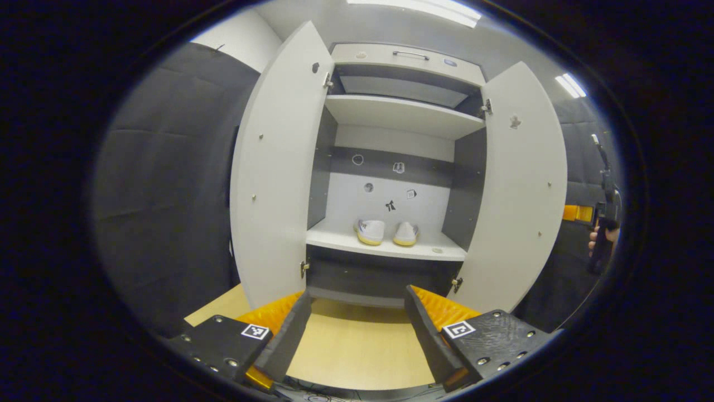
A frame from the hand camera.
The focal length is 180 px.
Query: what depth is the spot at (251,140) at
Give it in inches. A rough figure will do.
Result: 8
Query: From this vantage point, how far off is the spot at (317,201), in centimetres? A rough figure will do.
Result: 64
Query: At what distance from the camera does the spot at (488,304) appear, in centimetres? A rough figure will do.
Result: 27
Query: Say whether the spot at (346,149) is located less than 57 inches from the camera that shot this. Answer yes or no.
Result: yes
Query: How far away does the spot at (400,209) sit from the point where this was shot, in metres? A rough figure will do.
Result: 0.76
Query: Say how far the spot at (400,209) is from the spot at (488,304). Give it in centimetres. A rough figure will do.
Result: 56
